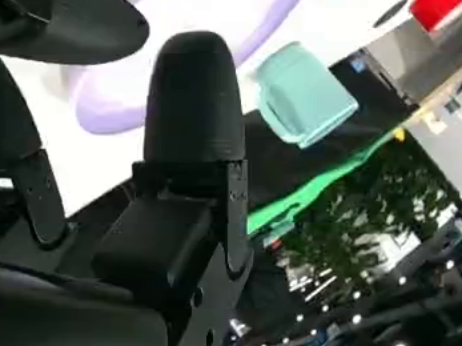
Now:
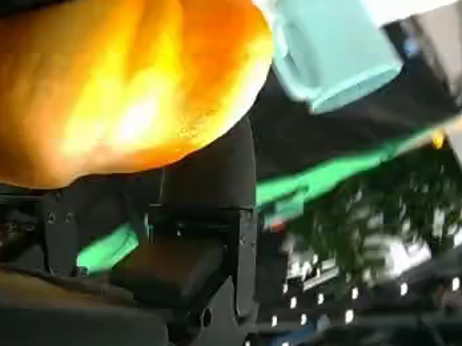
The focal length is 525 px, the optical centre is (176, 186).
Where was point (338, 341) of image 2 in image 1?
[351, 344]
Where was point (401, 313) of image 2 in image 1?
[405, 304]
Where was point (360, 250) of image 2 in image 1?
[352, 251]
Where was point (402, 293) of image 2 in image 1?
[401, 284]
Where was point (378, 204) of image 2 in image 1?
[360, 203]
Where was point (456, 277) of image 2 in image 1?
[448, 258]
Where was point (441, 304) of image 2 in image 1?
[440, 286]
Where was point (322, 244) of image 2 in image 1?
[316, 253]
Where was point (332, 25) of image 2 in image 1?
[302, 85]
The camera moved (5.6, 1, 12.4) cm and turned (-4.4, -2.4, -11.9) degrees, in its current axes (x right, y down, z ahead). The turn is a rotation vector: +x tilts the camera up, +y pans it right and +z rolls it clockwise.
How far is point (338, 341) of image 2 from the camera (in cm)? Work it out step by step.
Same point in image 1: (351, 344)
Lens distortion: small
Corrected for the turn = (351, 344) rotated by (4.4, 2.4, 11.9) degrees = (339, 337)
Parallax in y = 337 - 341 = -4 px, too small to triangulate
Depth ~ 461.7 cm
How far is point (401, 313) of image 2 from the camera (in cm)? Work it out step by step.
Same point in image 1: (405, 304)
Lens distortion: small
Corrected for the turn = (405, 304) rotated by (4.4, 2.4, 11.9) degrees = (402, 311)
Parallax in y = 311 - 313 = -2 px, too small to triangulate
Depth ~ 433.8 cm
